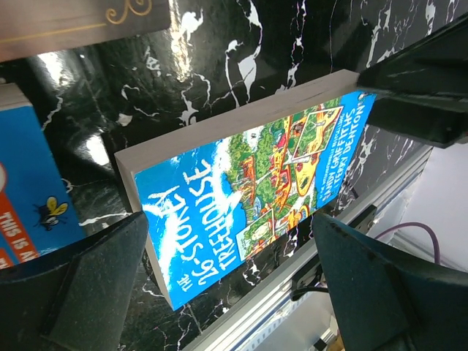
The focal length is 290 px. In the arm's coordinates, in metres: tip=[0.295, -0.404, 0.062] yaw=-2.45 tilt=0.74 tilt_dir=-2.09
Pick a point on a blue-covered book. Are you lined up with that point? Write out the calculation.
Blue-covered book: pixel (223, 197)
Going straight down, the gripper lands at: (204, 192)
Error right in the image ≈ 0.014 m
Error up in the image ≈ -0.011 m
Image right, in the arm's axes = (cos(yaw), sin(yaw)) = (cos(-2.45), sin(-2.45)) = (-0.770, -0.638)
Image up, in the arm's axes = (-sin(yaw), cos(yaw)) = (0.638, -0.770)
Move = error right × image right + error up × image up = 0.014 × (-0.770, -0.638) + (-0.011) × (0.638, -0.770) = (-0.018, 0.000) m
Goal = tip + move = (0.295, -0.404) + (-0.018, 0.000) = (0.277, -0.404) m
Length of the move = √((-0.018)² + 0.000²) = 0.018 m
Lined up (within 0.02 m)? 0.018 < 0.02, so yes
